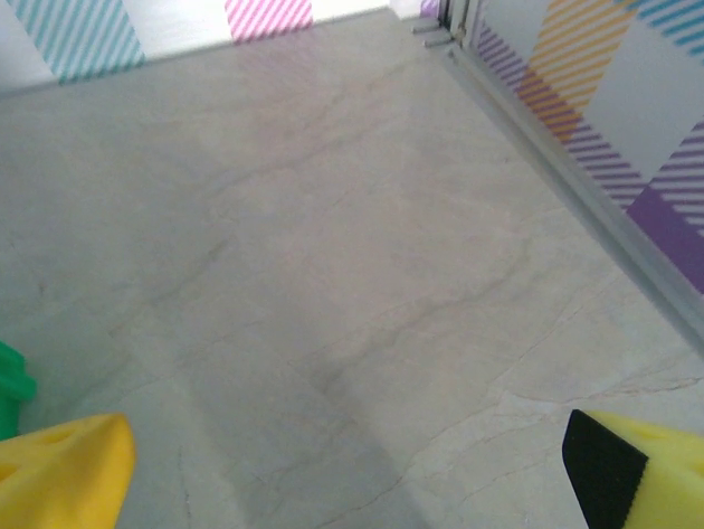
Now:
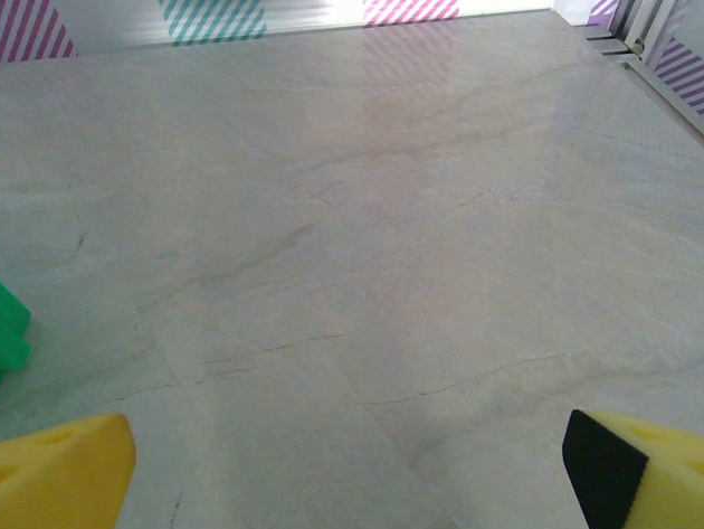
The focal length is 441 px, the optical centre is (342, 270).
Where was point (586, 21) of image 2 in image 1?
[418, 14]
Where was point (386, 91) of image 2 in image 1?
[263, 110]
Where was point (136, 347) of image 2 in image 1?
[117, 361]
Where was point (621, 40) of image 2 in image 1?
[447, 28]
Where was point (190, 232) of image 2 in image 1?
[132, 264]
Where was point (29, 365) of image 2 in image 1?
[38, 393]
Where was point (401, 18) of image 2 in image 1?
[265, 32]
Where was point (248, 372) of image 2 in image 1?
[205, 360]
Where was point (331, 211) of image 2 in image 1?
[239, 227]
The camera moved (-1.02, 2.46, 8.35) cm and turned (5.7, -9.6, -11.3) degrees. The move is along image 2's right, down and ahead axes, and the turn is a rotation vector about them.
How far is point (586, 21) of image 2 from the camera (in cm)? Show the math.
Same point in image 1: (418, 14)
Lens distortion: small
Without the rotation = (418, 14) rotated by (-5.7, 9.6, 11.3) degrees = (536, 85)
Shift in y = 85 - 21 = 64 px
Pixels from centre = 85 - 270 = -185 px
Depth = (focal length · move down - pixels from centre · move ahead) / shift = (441 · 2.46 - (-185) · 8.35) / 64 = (1084.86 - (-1544.75)) / 64 = 2629.61 / 64 = 41.1 cm
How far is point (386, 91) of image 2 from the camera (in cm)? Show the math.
Same point in image 1: (263, 110)
Lens distortion: small
Without the rotation = (263, 110) rotated by (-5.7, 9.6, 11.3) degrees = (366, 155)
Shift in y = 155 - 91 = 64 px
Pixels from centre = 155 - 270 = -115 px
Depth = (focal length · move down - pixels from centre · move ahead) / shift = (441 · 2.46 - (-115) · 8.35) / 64 = (1084.86 - (-960.25)) / 64 = 2045.11 / 64 = 32.0 cm
